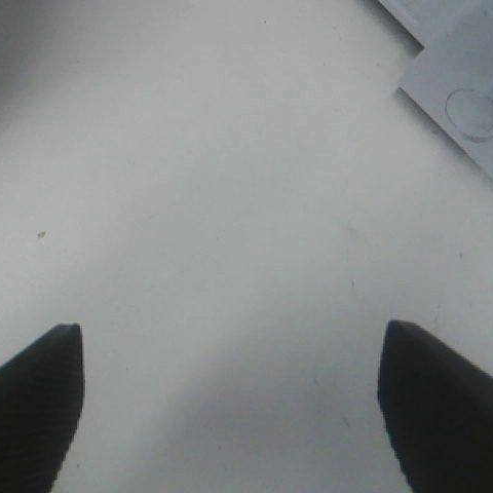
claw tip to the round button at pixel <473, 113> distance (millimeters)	251
